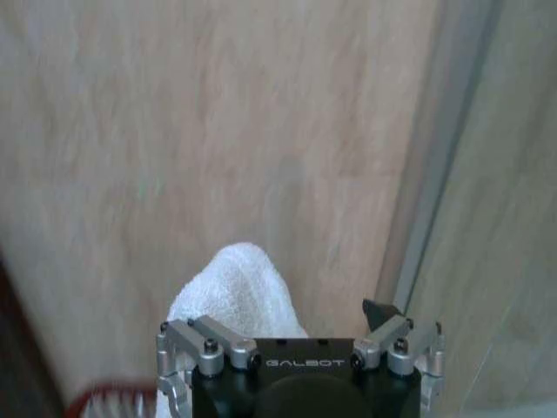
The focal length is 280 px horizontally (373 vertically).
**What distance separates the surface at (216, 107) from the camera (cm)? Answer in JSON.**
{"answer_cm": 30.0}

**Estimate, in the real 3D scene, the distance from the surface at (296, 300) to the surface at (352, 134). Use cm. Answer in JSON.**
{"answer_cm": 20.5}

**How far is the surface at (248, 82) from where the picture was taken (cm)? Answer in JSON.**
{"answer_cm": 29.4}

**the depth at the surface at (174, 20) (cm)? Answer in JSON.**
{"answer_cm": 26.2}

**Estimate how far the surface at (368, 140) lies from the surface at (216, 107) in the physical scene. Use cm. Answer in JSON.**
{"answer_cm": 18.1}

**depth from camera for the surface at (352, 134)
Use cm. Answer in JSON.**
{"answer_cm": 33.5}

